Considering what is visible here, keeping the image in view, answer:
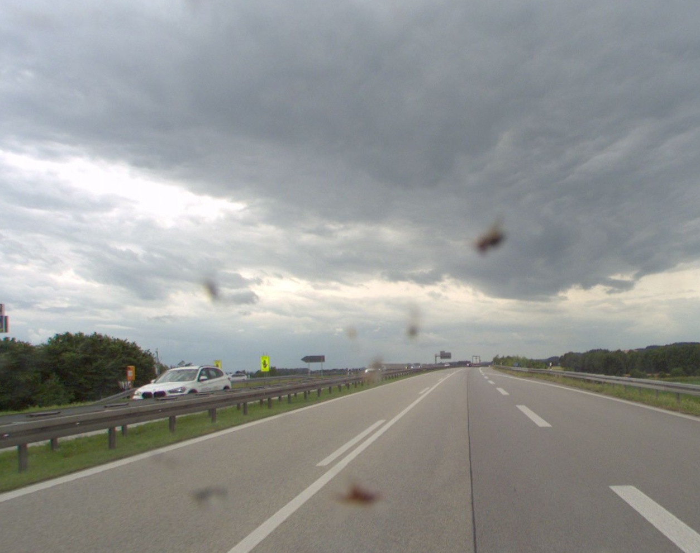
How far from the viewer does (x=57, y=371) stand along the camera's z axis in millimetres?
46813

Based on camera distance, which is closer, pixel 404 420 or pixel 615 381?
pixel 404 420

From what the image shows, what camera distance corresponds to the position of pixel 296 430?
12.2 metres

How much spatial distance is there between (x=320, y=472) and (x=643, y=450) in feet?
16.8

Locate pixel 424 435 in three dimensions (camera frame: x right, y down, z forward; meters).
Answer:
(1.55, 3.20, 10.68)

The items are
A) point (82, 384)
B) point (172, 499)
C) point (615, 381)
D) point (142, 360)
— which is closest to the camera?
point (172, 499)

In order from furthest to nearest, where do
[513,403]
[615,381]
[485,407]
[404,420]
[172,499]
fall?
[615,381] > [513,403] > [485,407] > [404,420] > [172,499]

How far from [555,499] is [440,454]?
3.22m

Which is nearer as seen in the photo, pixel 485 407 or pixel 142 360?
pixel 485 407

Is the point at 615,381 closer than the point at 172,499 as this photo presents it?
No

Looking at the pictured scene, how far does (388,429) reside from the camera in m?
11.8

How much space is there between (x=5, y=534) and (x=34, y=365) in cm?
4561

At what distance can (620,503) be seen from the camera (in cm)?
490

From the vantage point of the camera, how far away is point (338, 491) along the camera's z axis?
624 centimetres

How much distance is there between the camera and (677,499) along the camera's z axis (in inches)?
193

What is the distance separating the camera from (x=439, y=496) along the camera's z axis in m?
5.73

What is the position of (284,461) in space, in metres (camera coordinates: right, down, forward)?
(-0.96, 2.82, 8.39)

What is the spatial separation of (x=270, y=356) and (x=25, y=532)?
225ft

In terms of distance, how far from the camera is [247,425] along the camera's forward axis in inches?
533

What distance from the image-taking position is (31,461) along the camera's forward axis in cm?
981

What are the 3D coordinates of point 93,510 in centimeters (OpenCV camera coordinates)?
(-262, 244, 601)

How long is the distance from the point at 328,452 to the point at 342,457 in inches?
22.4

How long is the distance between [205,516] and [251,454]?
12.3 ft
